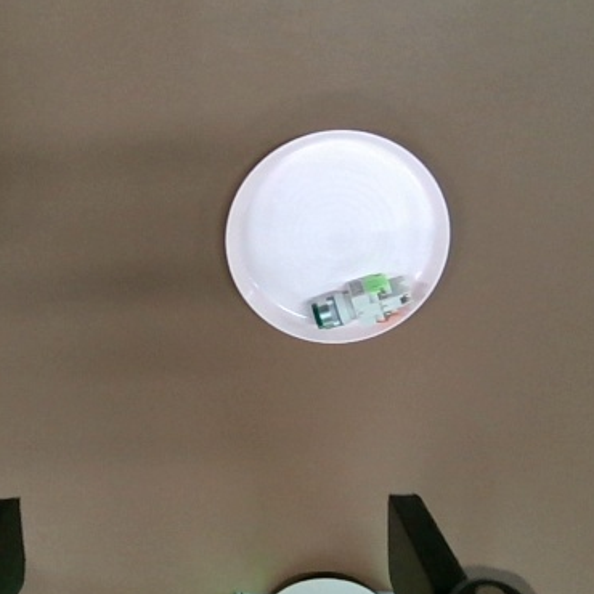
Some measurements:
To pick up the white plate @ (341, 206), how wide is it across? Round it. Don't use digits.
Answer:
seven inches
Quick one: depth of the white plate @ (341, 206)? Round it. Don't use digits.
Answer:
twenty inches
